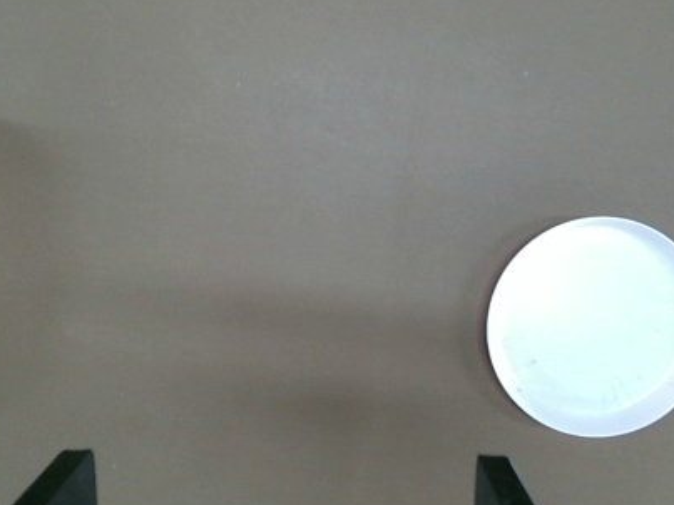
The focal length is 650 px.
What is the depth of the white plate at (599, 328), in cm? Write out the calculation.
Real size ≈ 18.5 cm
Opposite edges: (599, 218), (599, 435)
Apparent size = 435 − 218 = 217 px
Depth = focal length × real size / apparent size = 650 × 18.5 / 217 = 55.4 cm
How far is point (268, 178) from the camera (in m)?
0.548
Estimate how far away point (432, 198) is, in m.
0.546
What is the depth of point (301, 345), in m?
0.558
